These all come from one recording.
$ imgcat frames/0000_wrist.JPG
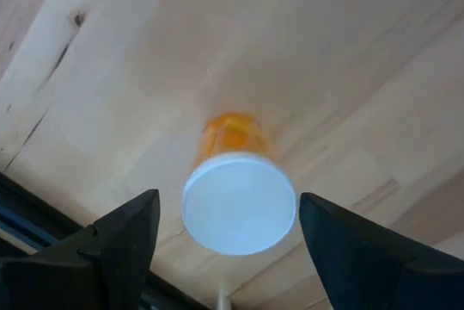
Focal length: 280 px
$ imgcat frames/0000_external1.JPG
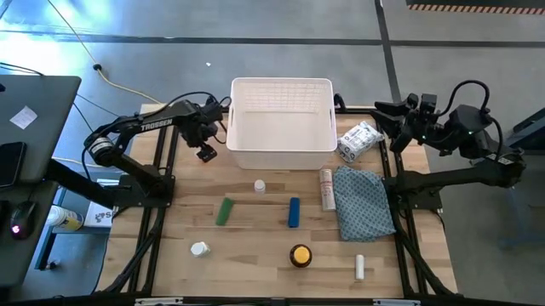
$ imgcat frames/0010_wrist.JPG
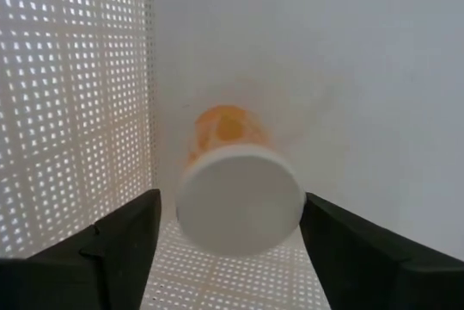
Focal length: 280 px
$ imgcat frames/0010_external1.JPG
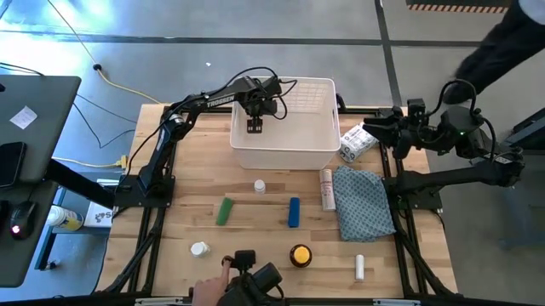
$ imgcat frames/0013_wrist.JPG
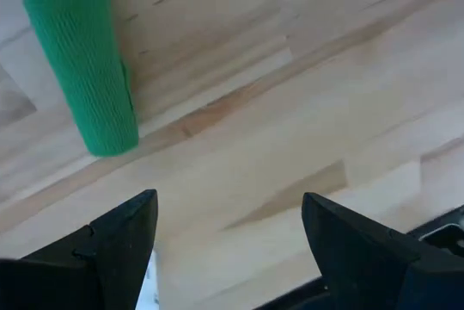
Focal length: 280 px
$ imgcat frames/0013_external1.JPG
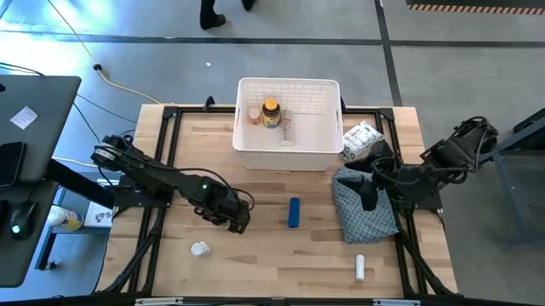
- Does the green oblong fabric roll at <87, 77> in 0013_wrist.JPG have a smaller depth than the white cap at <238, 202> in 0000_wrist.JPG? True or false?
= false
